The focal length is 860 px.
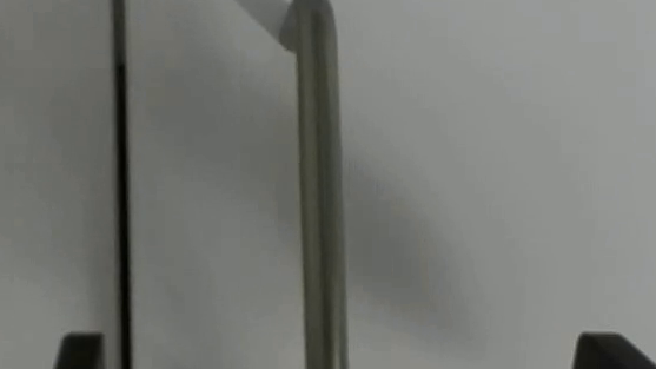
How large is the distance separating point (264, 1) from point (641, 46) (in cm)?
8.6

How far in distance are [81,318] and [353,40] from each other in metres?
0.090

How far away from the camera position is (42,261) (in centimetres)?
19.4

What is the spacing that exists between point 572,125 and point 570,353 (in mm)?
51

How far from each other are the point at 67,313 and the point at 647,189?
0.440ft

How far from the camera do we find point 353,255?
0.656 feet

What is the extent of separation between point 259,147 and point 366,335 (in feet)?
0.161

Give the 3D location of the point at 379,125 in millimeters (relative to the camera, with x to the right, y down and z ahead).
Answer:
(11, -13, 206)

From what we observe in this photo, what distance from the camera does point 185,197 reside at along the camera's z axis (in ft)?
0.647

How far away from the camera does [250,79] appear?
20.3 cm

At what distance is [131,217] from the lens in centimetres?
19.6

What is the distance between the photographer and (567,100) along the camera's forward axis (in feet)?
0.695

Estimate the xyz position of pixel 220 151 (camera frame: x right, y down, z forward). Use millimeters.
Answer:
(-25, -8, 199)

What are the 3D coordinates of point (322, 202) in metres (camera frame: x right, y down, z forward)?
(-0.002, 0.004, 0.184)

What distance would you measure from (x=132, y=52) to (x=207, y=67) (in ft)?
0.059

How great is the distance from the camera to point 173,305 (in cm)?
19.3

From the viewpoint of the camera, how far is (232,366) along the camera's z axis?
0.192m

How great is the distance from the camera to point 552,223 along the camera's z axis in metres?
0.207
